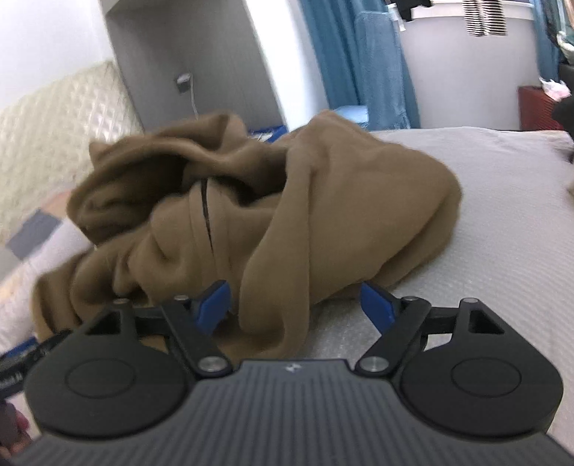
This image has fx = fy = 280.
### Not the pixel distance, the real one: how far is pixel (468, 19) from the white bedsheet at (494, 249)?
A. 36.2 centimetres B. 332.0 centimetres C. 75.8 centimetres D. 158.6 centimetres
D

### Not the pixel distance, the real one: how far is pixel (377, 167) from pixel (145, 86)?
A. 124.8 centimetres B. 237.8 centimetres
A

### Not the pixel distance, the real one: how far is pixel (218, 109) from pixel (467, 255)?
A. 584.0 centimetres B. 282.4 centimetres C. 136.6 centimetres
C

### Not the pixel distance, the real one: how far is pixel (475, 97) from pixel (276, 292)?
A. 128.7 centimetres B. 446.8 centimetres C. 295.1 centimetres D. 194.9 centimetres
D

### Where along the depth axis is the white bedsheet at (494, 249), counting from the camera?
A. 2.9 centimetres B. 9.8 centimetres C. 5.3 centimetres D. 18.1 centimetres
D

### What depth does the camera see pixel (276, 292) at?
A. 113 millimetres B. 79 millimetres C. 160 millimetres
C

